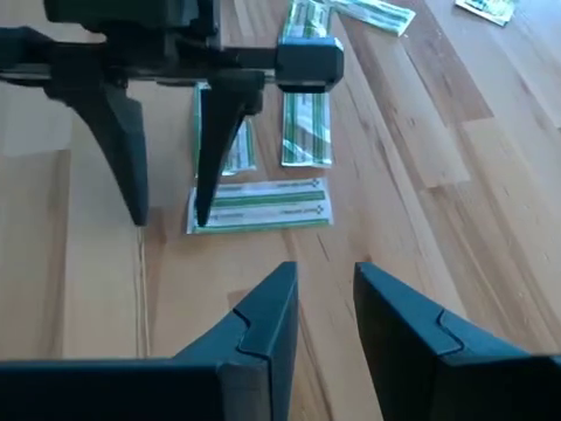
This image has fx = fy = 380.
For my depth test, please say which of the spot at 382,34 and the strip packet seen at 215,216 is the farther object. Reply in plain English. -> Depth comparison of the spot at 382,34 and the strip packet seen at 215,216: the farther is the spot at 382,34.
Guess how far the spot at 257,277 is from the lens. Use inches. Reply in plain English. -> The camera is separated from the spot at 257,277 by 9 in.
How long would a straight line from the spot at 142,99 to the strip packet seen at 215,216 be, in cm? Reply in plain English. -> A straight line from the spot at 142,99 to the strip packet seen at 215,216 would be 11 cm long.
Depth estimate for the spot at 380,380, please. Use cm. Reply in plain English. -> The distance between the lens and the spot at 380,380 is 8 cm.
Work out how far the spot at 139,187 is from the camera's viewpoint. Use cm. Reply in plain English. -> The camera sees the spot at 139,187 at a depth of 22 cm.
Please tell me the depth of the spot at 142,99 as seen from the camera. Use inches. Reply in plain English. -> The distance from the camera to the spot at 142,99 is 11 in.
